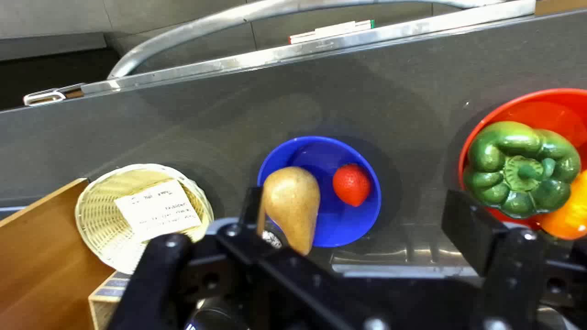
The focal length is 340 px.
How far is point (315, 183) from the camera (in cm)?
38.0
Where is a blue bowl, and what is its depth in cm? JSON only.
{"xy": [318, 154], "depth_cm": 39.7}
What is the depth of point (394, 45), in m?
0.332
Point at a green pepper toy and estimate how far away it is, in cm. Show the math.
Position in the image: (523, 168)
Edge pixels: (503, 212), (536, 129)
Apparent size = √((536 - 503)² + (212 - 129)²) = 89 px
Actual size ≈ 7.2 cm
Distance from the camera = focal length × actual size / apparent size = 340 × 7.2 / 89 = 27.5 cm
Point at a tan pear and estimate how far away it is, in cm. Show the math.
Position in the image: (290, 187)
Edge pixels: (284, 234), (296, 167)
Apparent size = √((296 - 284)² + (234 - 167)²) = 68 px
Actual size ≈ 7.6 cm
Distance from the camera = focal length × actual size / apparent size = 340 × 7.6 / 68 = 38.0 cm
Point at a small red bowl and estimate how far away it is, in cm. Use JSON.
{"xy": [551, 109], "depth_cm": 31.6}
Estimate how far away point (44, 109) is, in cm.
48.3
